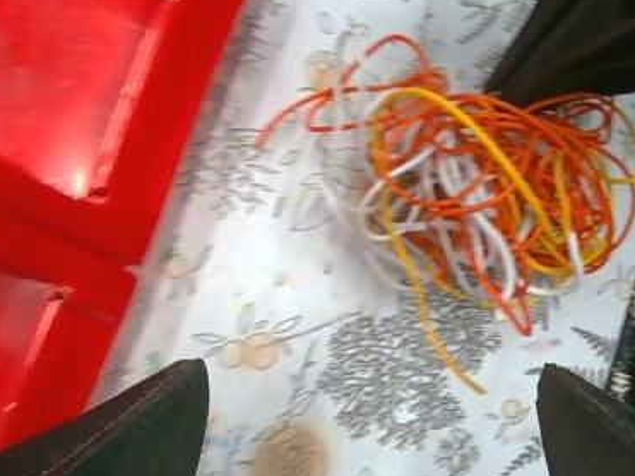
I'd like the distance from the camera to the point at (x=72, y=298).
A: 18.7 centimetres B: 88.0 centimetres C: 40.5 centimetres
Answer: A
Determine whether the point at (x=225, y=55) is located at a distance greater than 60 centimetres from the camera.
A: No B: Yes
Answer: A
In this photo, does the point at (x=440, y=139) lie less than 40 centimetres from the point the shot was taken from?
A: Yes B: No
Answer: A
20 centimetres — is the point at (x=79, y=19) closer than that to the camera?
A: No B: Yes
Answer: A
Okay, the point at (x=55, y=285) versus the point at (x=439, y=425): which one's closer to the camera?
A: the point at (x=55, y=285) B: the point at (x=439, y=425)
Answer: A
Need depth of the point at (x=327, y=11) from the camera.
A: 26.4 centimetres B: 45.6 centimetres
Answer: A
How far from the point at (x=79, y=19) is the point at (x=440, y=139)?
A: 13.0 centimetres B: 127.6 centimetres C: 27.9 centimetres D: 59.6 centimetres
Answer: A
